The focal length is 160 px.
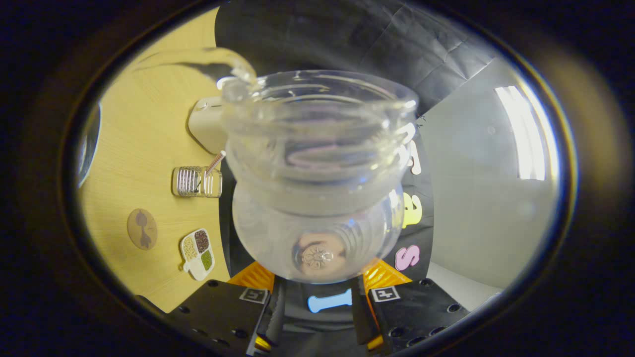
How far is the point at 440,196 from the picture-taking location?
56.55 inches

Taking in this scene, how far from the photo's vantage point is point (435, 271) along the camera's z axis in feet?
4.036

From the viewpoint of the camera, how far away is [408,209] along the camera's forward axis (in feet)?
3.027

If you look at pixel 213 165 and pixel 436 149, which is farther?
pixel 436 149

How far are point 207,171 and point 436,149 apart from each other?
1976 millimetres

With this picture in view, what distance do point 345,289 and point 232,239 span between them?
664mm

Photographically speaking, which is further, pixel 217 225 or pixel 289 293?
pixel 289 293

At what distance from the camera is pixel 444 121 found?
1271mm

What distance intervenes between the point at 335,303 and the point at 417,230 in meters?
0.741

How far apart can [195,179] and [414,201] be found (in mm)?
1145

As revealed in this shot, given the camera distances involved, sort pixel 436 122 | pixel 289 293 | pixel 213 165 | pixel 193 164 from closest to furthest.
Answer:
1. pixel 213 165
2. pixel 193 164
3. pixel 289 293
4. pixel 436 122

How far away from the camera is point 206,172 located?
0.314m

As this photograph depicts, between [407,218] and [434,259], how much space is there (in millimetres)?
1240

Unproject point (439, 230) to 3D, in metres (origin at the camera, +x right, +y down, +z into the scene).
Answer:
(1.340, 0.595, 1.412)

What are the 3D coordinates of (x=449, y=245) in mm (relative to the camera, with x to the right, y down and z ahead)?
(1416, 763, 1250)

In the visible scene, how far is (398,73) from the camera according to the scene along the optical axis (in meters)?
0.775

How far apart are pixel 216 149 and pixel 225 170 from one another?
0.313 meters

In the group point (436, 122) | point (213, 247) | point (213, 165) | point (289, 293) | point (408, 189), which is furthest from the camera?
point (436, 122)

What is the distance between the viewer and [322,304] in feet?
2.148

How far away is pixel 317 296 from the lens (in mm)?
666

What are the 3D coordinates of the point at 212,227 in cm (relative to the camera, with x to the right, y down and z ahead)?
(-38.6, 17.4, 47.0)

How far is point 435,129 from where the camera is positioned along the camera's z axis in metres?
1.412

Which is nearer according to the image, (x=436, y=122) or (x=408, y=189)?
(x=408, y=189)
